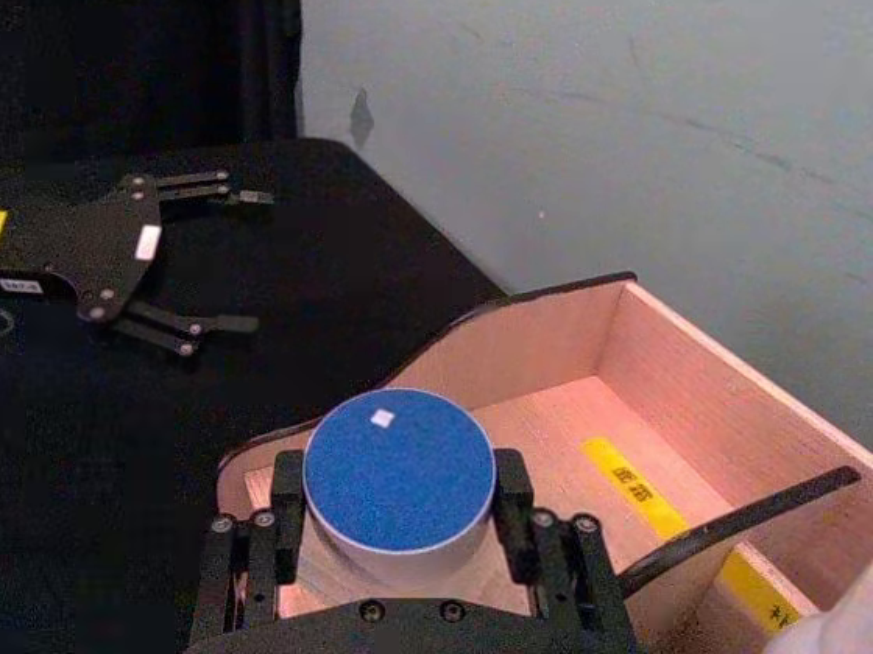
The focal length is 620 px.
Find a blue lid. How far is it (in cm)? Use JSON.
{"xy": [399, 463], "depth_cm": 15.0}
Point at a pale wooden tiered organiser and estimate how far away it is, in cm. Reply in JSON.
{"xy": [563, 366], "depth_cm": 28.4}
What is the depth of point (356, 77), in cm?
72.0
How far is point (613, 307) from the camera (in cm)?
27.3
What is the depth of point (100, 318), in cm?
26.1
